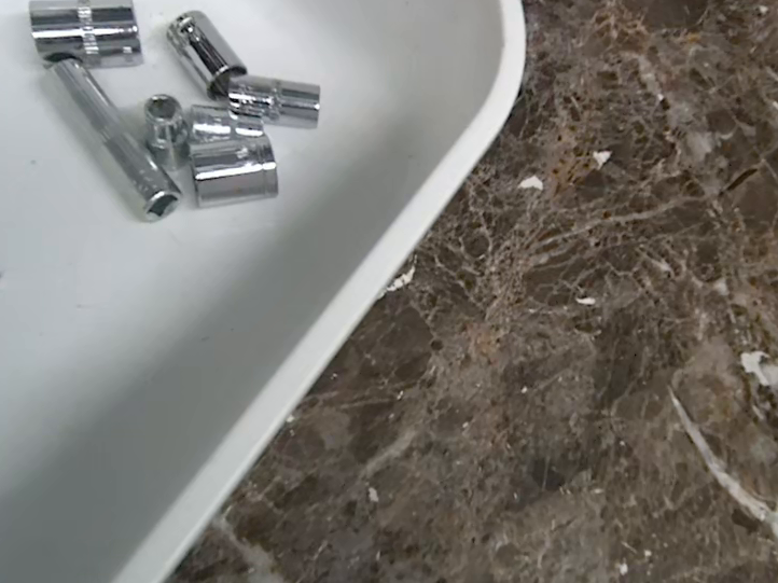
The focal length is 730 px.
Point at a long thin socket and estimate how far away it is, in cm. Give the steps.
Pixel: (149, 177)
Edges: (68, 57), (167, 212)
Apparent span = √((167 − 68)² + (212 − 57)²) = 184 px
Physical span ≈ 4.9 cm
Distance = focal length × physical span / apparent span = 730 × 4.9 / 184 = 19.4 cm
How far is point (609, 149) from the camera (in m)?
0.246
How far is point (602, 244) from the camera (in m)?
0.232
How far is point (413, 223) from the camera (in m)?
0.139
